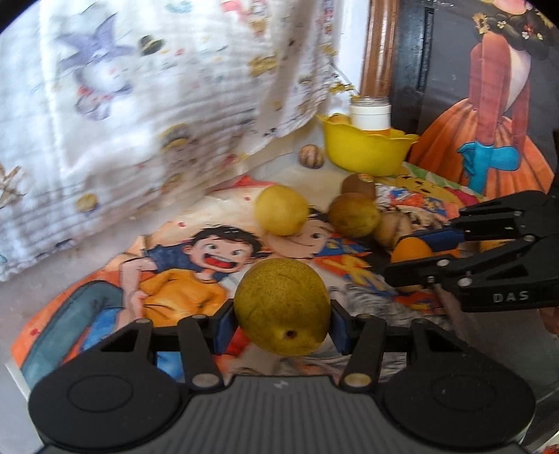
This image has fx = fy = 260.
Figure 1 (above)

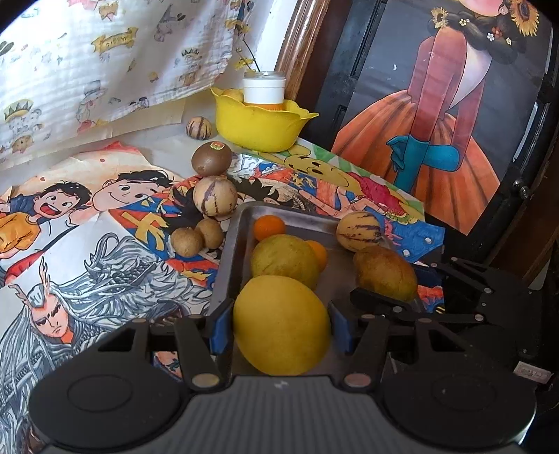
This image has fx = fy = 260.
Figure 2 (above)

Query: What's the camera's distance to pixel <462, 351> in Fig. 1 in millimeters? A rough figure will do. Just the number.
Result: 63
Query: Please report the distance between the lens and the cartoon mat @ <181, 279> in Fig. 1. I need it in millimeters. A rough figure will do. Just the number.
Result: 212
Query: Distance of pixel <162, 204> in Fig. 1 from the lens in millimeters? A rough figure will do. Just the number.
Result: 216
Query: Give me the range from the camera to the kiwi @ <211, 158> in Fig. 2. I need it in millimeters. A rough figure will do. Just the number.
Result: 328
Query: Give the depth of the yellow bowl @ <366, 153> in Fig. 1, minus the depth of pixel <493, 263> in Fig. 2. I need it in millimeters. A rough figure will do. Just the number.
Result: -277
